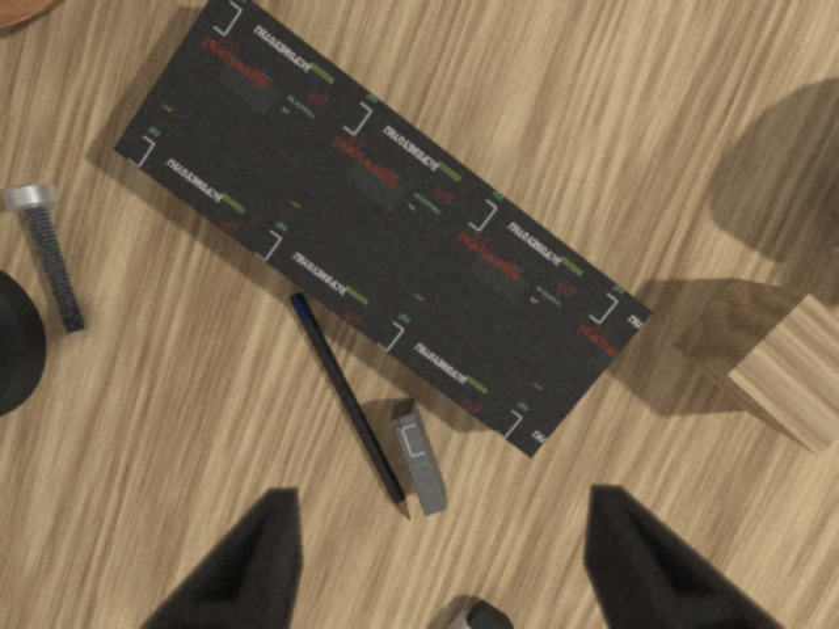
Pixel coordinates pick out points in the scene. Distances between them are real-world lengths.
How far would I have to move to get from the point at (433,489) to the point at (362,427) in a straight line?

around 48 mm

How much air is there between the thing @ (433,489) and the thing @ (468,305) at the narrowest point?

around 20 mm

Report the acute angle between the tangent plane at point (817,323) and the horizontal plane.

around 0°

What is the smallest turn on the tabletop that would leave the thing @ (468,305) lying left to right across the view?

around 37°

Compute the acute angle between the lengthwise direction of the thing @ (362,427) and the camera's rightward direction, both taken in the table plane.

around 64°

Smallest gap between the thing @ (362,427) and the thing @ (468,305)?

around 10 mm

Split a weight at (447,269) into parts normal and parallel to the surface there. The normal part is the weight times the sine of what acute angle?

around 90°

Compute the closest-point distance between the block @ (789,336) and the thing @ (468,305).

around 34 mm

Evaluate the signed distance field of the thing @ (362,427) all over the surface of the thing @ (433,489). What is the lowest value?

around 10 mm

